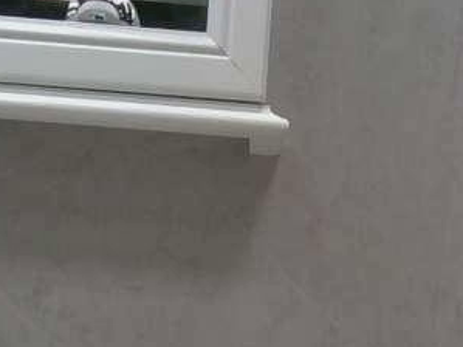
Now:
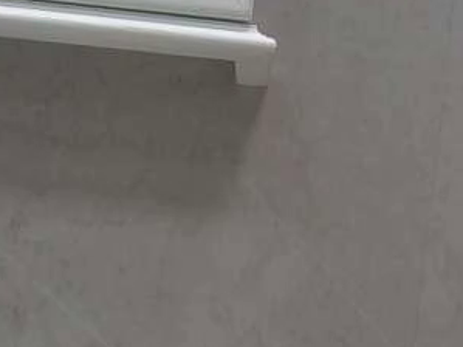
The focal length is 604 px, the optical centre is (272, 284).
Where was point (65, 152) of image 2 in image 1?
[86, 222]
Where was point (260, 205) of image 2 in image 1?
[274, 269]
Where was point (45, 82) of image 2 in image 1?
[67, 157]
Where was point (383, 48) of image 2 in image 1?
[389, 117]
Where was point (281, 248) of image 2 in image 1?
[295, 310]
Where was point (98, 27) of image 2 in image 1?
[119, 112]
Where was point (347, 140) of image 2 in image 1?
[357, 205]
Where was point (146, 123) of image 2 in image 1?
[163, 193]
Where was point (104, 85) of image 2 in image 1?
[123, 158]
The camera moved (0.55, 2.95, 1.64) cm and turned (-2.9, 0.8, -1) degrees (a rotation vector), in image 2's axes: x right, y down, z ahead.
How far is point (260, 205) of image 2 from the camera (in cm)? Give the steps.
Match in image 1: (274, 269)
Lens distortion: small
Without the rotation = (274, 269) rotated by (2.9, -0.8, 1) degrees = (266, 238)
Disparity in y = 238 - 205 = 33 px
Pixels from centre = 238 - 284 = -46 px
Depth = (focal length * move down - pixels from centre * move ahead) / disparity = (604 * 2.95 - (-46) * 1.64) / 33 = (1781.8 - (-75.44)) / 33 = 1857.24 / 33 = 56.3 cm
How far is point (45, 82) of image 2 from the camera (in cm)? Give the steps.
Match in image 1: (67, 157)
Lens distortion: small
Without the rotation = (67, 157) rotated by (2.9, -0.8, 1) degrees = (58, 120)
Disparity in y = 120 - 82 = 38 px
Pixels from centre = 120 - 284 = -164 px
Depth = (focal length * move down - pixels from centre * move ahead) / disparity = (604 * 2.95 - (-164) * 1.64) / 38 = (1781.8 - (-268.96)) / 38 = 2050.76 / 38 = 54.0 cm
